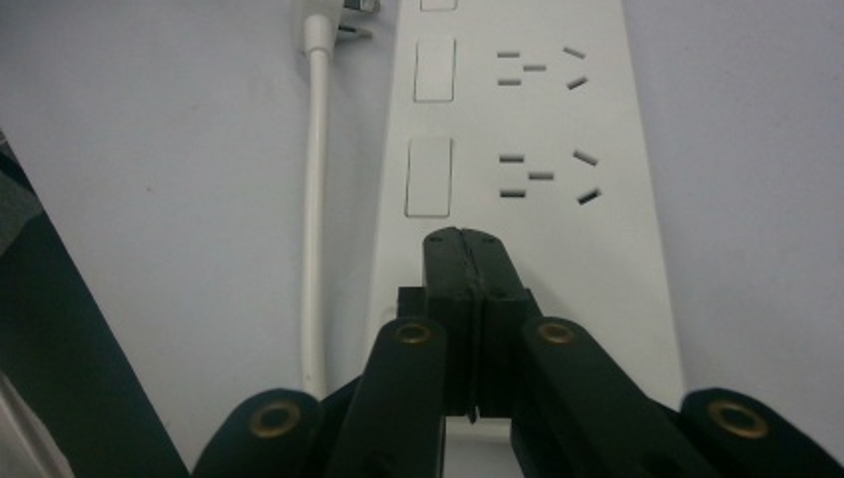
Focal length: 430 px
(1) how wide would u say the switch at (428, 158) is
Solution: 0.013 metres
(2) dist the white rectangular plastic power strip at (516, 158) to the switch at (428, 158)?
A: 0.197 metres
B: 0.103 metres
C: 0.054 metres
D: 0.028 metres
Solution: D
